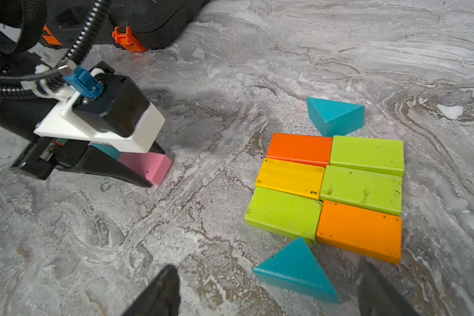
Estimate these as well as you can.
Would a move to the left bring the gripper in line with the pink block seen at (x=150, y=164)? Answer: Yes
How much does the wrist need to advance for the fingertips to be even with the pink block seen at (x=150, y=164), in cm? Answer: Approx. 17.4 centimeters.
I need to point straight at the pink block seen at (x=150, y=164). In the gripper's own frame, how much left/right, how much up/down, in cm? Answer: 13.1 centimeters to the left; 7.0 centimeters down.
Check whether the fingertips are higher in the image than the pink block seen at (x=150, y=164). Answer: No.
